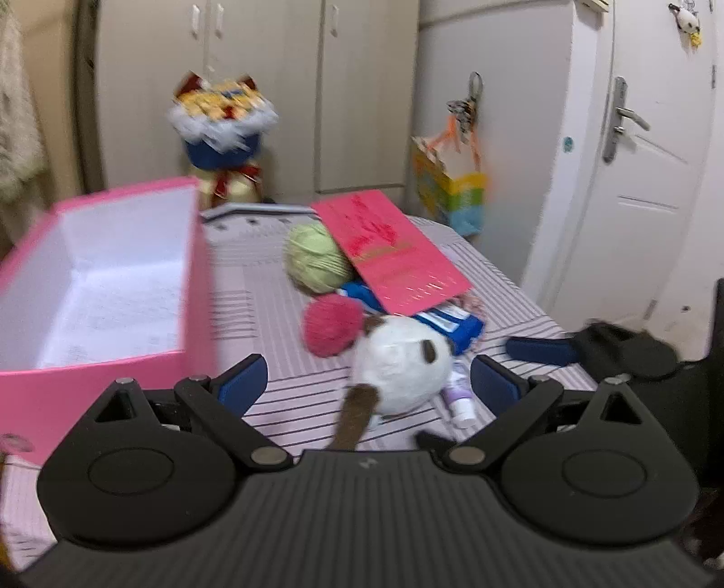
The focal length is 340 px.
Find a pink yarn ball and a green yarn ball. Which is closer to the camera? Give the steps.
Pink yarn ball: pixel (333, 328), depth ~ 28.2 cm
Green yarn ball: pixel (315, 258), depth ~ 33.5 cm
Compare the depths: 28.2 < 33.5
Closer to the camera: pink yarn ball
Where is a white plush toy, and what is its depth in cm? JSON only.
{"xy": [403, 367], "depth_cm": 21.0}
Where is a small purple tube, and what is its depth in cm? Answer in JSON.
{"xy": [459, 398], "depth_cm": 24.0}
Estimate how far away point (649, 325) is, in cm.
115.6
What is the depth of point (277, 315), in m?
0.338
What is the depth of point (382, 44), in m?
0.925
